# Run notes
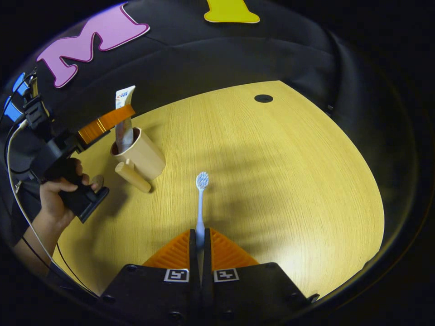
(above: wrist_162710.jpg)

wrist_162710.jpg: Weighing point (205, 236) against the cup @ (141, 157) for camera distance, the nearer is point (205, 236).
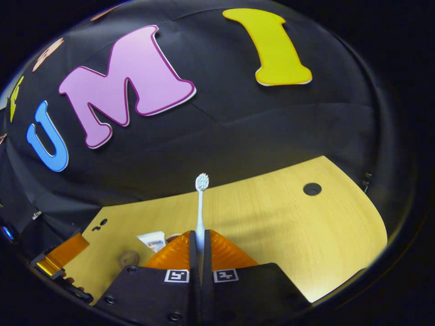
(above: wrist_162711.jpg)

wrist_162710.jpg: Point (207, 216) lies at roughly 9 inches from the camera.
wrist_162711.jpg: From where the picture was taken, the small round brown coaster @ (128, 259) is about 11 inches away.
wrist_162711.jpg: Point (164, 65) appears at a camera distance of 9 inches.
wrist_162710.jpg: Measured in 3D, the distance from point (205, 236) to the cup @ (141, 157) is 8 inches.
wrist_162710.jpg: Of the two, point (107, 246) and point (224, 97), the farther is point (224, 97).
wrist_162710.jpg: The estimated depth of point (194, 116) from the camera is 16 inches.
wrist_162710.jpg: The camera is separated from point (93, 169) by 15 inches.
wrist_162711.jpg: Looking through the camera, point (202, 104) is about 12 inches away.
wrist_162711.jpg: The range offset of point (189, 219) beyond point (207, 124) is 2 inches.
